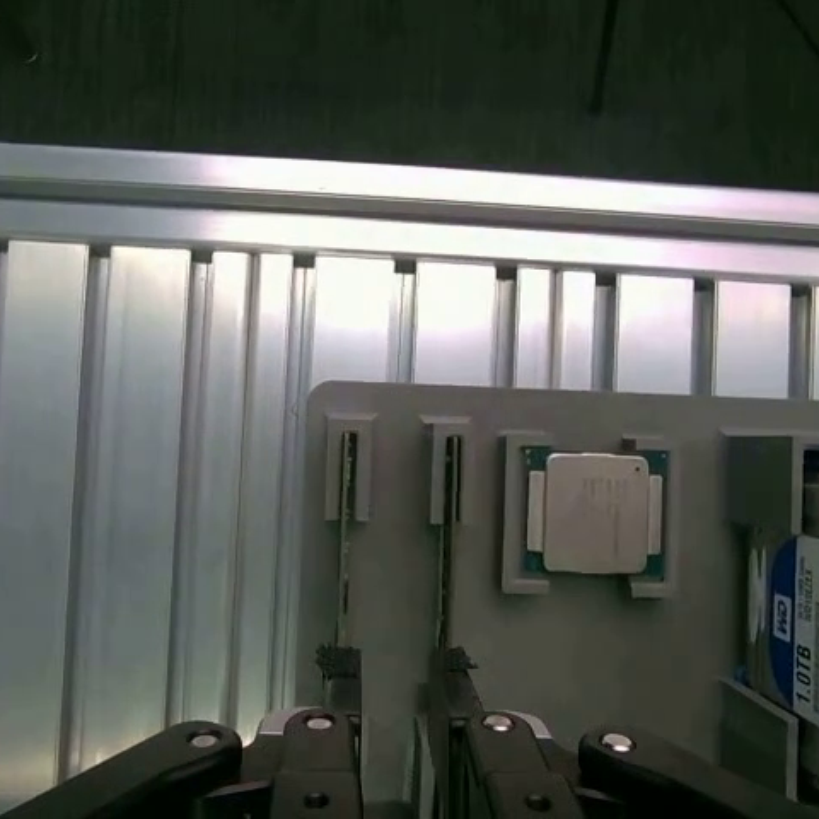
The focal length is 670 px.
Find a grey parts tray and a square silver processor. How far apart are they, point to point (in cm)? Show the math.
Grey parts tray: pixel (580, 652), depth: about 25.2 cm
Square silver processor: pixel (596, 493), depth: about 24.1 cm
Difference across the image: about 6.1 cm
Depth difference = 25.2 - 24.1 = 1.1 cm
Total distance = sqrt(difference across the image^2 + depth difference^2) = sqrt(6.1^2 + 1.1^2) = 6.2 cm
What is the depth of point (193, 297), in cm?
26.4
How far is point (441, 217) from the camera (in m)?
0.27
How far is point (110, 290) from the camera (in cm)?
26.1
